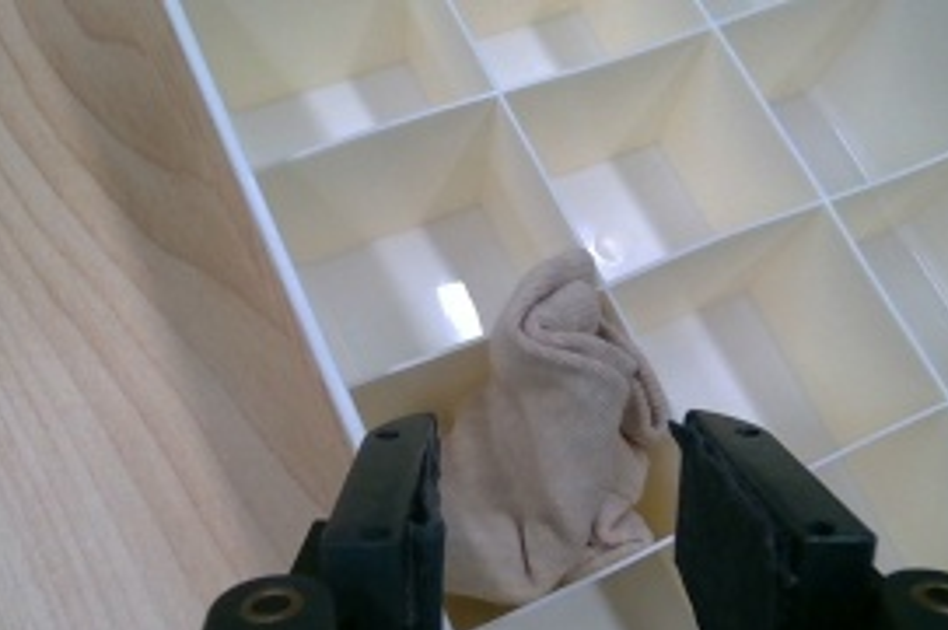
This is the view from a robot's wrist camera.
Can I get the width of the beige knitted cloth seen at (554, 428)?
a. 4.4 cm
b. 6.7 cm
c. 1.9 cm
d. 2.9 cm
a
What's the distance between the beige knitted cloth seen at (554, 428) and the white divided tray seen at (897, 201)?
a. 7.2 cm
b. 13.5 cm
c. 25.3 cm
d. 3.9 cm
b
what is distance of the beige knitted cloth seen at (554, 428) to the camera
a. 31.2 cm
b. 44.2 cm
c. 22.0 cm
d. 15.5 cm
d
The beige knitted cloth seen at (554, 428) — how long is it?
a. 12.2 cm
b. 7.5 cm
b
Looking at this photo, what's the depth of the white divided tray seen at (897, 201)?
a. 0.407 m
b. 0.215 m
b
